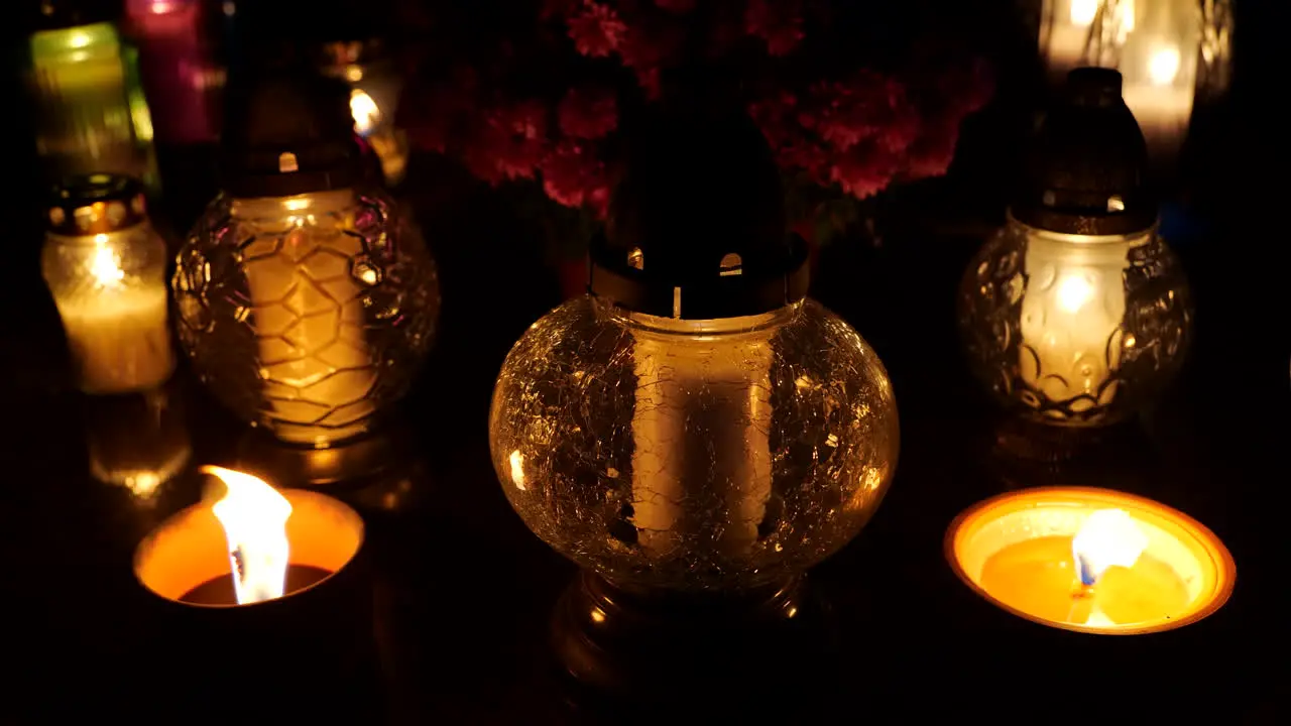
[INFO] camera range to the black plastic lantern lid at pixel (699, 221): 785 mm
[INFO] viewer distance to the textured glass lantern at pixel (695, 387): 811 mm
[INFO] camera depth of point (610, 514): 822 mm
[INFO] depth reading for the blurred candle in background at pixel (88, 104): 1284 mm
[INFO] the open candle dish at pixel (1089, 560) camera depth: 878 mm
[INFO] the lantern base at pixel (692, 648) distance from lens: 844 mm
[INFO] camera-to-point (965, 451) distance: 1041 mm
